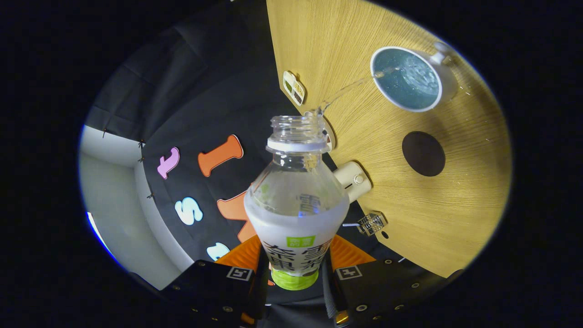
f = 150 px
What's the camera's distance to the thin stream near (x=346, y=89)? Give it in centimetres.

29.5

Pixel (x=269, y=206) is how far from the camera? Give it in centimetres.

7.3

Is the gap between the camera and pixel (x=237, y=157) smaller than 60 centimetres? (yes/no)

No.

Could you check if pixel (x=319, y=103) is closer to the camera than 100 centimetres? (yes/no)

Yes.

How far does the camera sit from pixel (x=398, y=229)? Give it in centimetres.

42.0

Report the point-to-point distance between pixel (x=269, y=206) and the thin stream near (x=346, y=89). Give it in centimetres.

35.5

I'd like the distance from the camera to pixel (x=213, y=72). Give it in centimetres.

74.9

